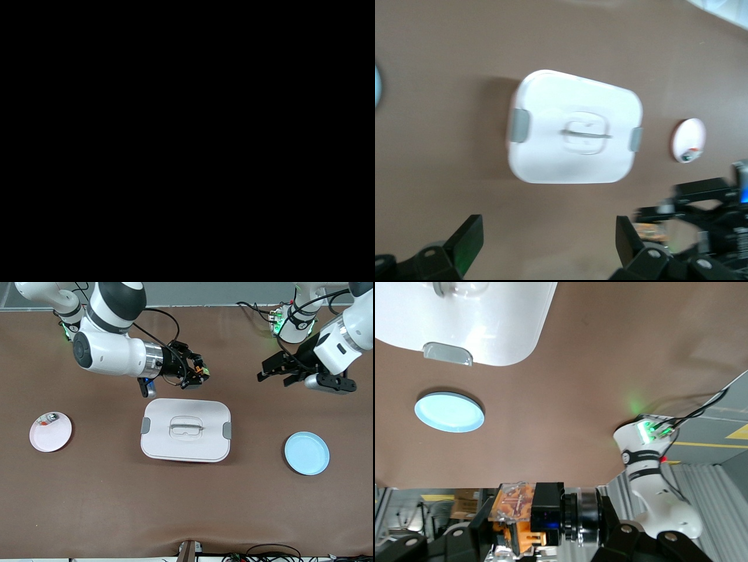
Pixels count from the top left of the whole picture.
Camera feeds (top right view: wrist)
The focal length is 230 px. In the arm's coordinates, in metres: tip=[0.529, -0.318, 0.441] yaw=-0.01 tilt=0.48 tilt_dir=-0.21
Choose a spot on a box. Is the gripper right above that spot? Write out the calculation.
Box: at (573, 128)
Spot straight below the gripper: (476, 140)
Gap right in the picture: about 0.186 m
Gap up in the picture: about 0.031 m
Picture right, in the arm's axes = (cos(yaw), sin(yaw)) = (cos(-0.01), sin(-0.01)) = (1.000, -0.010)
Picture up, in the arm's axes = (-sin(yaw), cos(yaw)) = (0.010, 1.000)
Move = gap right * picture right + gap up * picture up = 0.186 * (1.000, -0.010) + 0.031 * (0.010, 1.000) = (0.186, 0.029) m
New position = tip + move = (0.529, -0.318) + (0.186, 0.029) = (0.715, -0.289) m
Distance to move = sqrt(0.186^2 + 0.029^2) = 0.188 m
Lined up (within 0.02 m)? 0.188 >= 0.02, so no
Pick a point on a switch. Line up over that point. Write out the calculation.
Switch: at (649, 230)
Spot straight below the gripper: (476, 140)
Gap right in the picture: about 0.165 m
Gap up in the picture: about -0.081 m
Picture right, in the arm's axes = (cos(yaw), sin(yaw)) = (cos(-0.01), sin(-0.01)) = (1.000, -0.010)
Picture up, in the arm's axes = (-sin(yaw), cos(yaw)) = (0.010, 1.000)
Move = gap right * picture right + gap up * picture up = 0.165 * (1.000, -0.010) + (-0.081) * (0.010, 1.000) = (0.164, -0.083) m
New position = tip + move = (0.529, -0.318) + (0.164, -0.083) = (0.693, -0.401) m
Distance to move = sqrt(0.164^2 + (-0.083)^2) = 0.184 m
Already lined up (within 0.02 m)? 0.184 >= 0.02, so no
